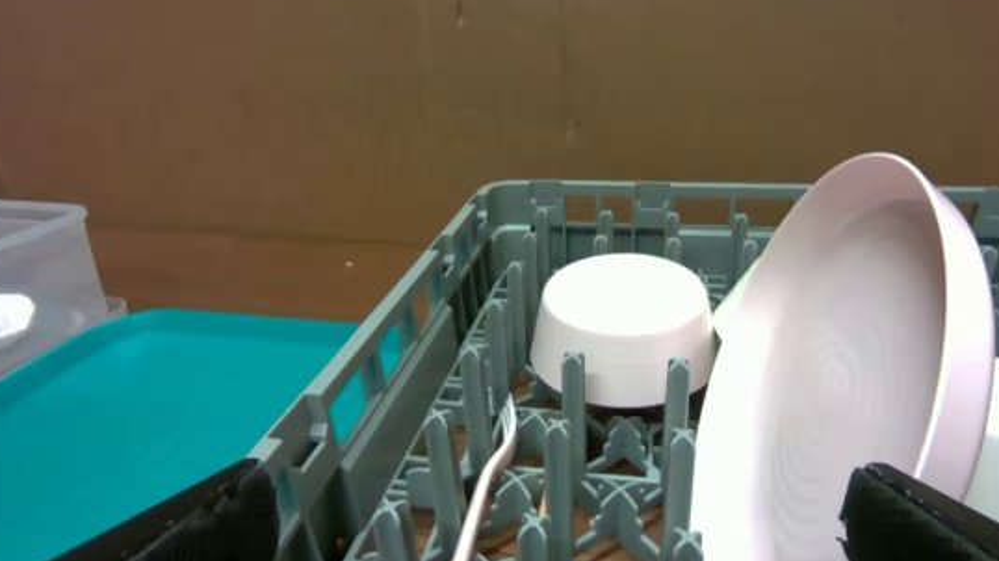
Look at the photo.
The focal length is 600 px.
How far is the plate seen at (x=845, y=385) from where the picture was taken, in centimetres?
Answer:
24.2
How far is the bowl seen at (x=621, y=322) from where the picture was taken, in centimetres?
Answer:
32.7
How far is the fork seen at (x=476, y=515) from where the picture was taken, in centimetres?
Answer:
28.2
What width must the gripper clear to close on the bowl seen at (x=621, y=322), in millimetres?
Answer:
101
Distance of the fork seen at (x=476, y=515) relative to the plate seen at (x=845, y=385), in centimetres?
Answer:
17.4
